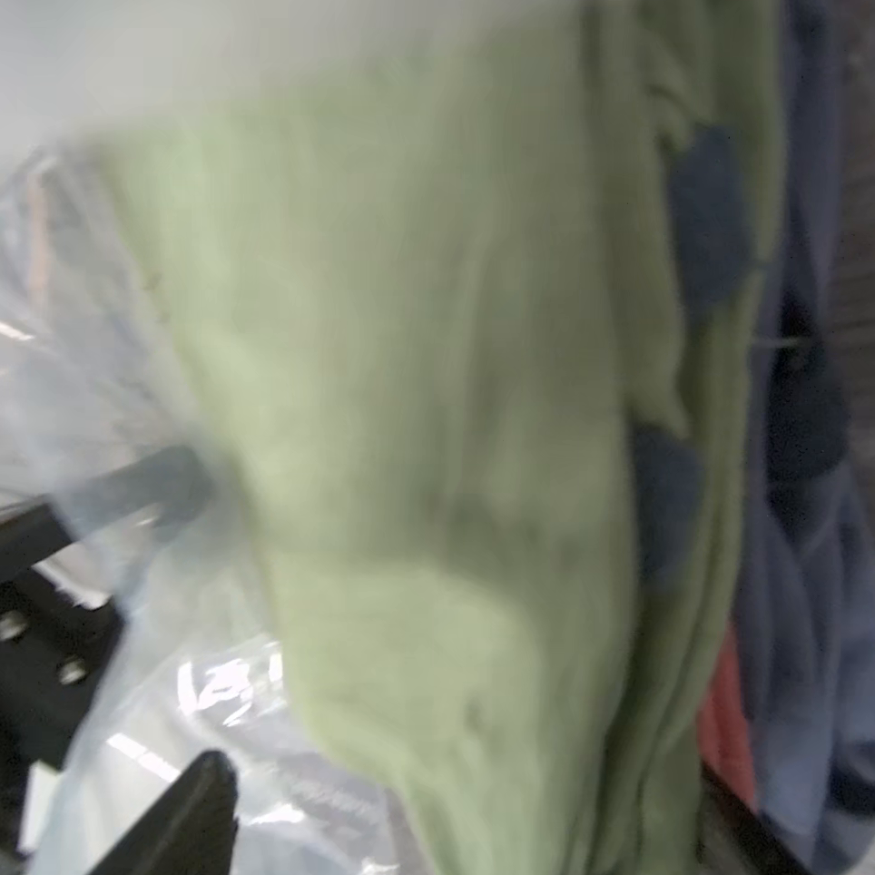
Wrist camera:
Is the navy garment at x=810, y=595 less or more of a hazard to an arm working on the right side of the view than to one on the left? more
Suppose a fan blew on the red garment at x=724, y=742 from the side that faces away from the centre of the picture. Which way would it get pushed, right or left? left
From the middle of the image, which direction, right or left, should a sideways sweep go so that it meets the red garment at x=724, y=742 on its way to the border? right
